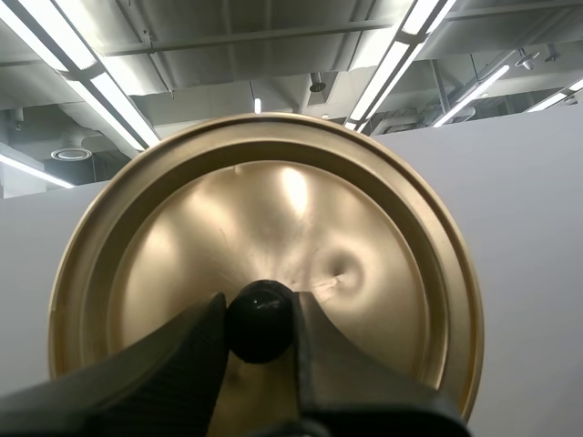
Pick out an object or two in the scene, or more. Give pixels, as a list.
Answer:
- gold lid [182, 236]

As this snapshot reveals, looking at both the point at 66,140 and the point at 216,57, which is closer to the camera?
the point at 216,57

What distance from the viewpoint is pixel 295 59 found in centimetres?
240.3

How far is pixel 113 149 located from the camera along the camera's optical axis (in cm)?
355.9

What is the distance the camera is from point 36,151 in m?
3.30

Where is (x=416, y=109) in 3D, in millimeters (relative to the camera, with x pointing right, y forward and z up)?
(1355, 4032, 1235)

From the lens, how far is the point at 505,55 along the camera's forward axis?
3211 millimetres

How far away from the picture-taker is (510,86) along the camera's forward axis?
381.9cm

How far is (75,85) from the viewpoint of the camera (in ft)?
6.60

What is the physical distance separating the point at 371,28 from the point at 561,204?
207.2cm

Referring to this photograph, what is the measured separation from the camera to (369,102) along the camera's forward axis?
3.05 m

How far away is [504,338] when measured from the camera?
1.559 feet

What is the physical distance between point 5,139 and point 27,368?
3629 mm

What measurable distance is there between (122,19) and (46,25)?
38.0 centimetres

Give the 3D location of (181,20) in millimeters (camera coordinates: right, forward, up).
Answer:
(-631, 1907, 1073)

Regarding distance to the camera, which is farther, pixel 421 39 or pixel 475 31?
pixel 475 31

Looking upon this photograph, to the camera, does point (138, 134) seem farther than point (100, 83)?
Yes

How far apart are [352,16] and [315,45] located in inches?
11.97
